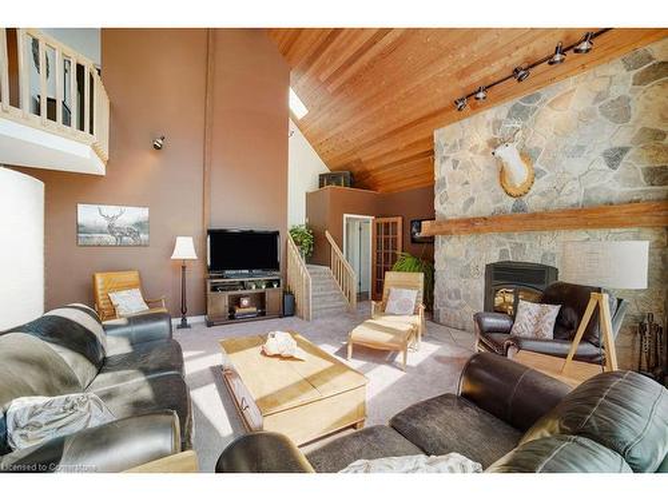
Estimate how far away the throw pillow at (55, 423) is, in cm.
99.5
